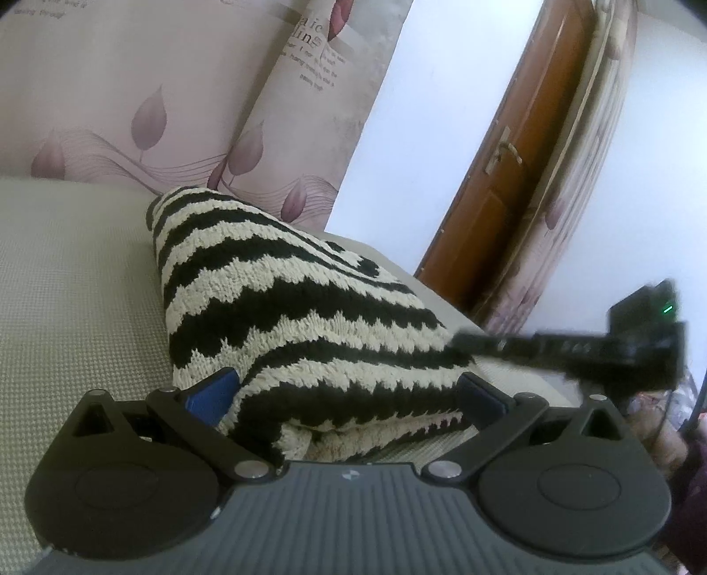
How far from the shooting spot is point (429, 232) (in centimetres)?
84.8

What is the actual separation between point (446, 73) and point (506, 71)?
10.38 inches

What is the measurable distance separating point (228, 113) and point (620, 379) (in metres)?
0.54

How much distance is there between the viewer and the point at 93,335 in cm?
13.9

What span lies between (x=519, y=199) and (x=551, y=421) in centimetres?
118.3

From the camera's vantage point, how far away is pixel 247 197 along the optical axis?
0.48 m

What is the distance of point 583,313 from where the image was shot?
1164 mm

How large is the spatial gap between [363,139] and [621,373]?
1.840 feet

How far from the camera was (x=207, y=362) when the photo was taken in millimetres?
137

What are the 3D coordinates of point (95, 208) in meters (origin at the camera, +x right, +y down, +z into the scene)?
(-0.314, -0.102, 0.297)

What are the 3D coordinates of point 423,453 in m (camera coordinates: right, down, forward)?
(0.046, 0.102, 0.183)

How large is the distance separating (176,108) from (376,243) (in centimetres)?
52.9

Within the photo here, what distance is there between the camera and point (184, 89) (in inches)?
12.94

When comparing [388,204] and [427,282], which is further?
[427,282]

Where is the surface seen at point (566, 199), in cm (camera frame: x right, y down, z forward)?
(82.4, -35.1, 100.1)

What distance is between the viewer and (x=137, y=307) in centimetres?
18.2

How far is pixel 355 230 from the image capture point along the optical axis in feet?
2.28

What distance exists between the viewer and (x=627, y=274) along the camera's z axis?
1019 mm

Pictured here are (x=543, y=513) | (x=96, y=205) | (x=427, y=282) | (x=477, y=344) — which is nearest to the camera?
(x=543, y=513)

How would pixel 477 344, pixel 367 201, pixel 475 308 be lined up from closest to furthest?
pixel 477 344
pixel 367 201
pixel 475 308

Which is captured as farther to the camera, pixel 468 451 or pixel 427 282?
pixel 427 282

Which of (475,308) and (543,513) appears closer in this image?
(543,513)

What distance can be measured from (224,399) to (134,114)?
1.337ft
